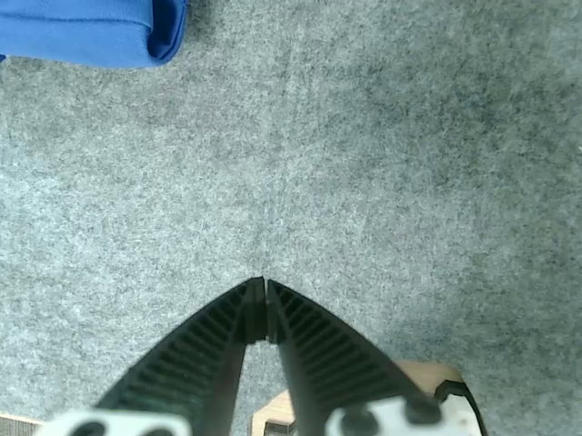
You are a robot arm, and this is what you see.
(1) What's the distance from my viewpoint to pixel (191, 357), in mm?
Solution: Looks like 92 mm.
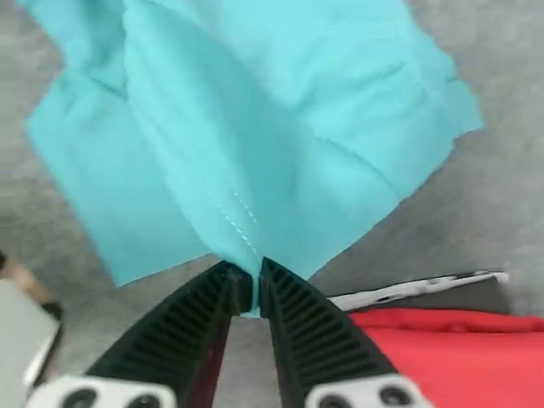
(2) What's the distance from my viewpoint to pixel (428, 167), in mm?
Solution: Looks like 234 mm.
